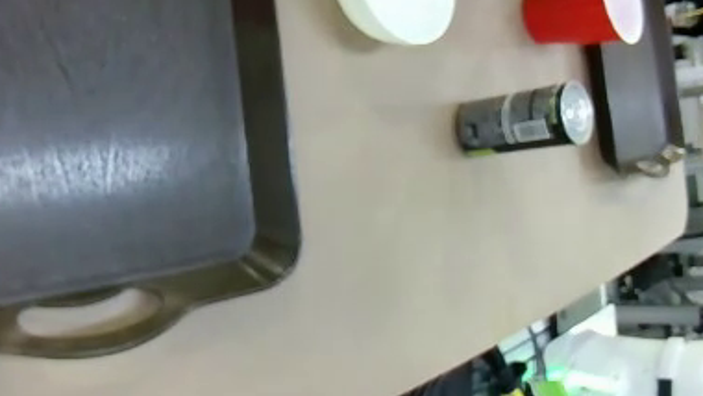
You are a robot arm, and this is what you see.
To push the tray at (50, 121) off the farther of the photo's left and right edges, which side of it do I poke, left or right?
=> left
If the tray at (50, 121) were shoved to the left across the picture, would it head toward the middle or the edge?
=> the edge
